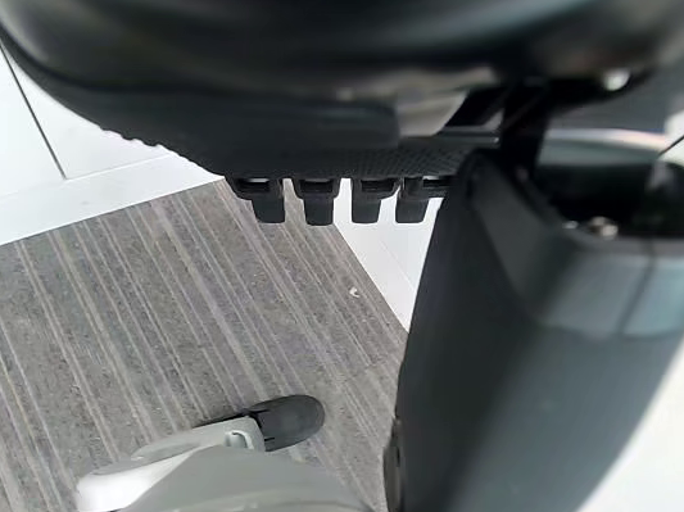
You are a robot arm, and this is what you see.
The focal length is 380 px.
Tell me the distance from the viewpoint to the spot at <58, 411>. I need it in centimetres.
About 47.5 centimetres.
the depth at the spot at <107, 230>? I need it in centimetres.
About 59.3 centimetres from the camera.
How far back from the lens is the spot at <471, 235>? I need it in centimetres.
Somewhere near 5.0 centimetres.
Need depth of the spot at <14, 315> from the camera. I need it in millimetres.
Approximately 515 millimetres.
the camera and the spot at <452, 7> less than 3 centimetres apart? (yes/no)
no
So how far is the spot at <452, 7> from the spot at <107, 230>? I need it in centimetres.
Close to 66.7 centimetres.
